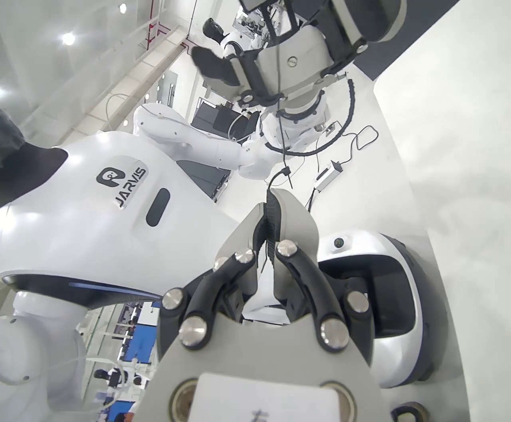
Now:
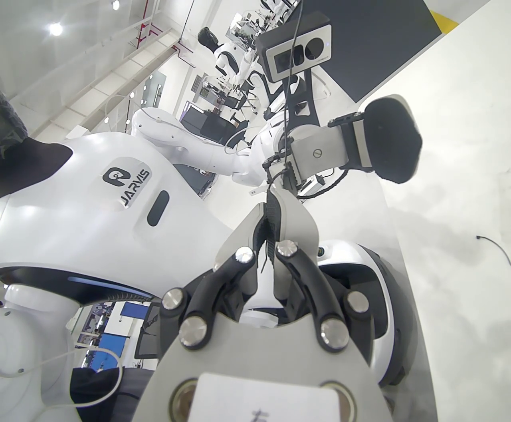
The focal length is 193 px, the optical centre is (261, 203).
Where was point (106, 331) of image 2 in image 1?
[139, 321]
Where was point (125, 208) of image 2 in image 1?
[121, 209]
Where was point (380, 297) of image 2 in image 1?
[407, 289]
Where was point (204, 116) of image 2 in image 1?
[216, 110]
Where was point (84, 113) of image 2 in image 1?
[103, 118]
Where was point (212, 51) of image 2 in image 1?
[218, 42]
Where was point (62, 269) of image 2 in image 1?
[62, 276]
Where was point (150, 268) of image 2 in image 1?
[153, 268]
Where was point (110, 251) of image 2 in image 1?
[109, 253]
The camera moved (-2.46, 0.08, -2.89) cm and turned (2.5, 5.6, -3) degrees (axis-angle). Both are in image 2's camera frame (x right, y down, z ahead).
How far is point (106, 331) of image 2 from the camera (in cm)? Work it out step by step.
Same point in image 1: (139, 321)
Lens distortion: too large to triangulate
Depth by eye: about 419.4 cm
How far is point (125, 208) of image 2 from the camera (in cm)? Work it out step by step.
Same point in image 1: (121, 209)
Lens distortion: too large to triangulate
Depth by eye: about 26.7 cm
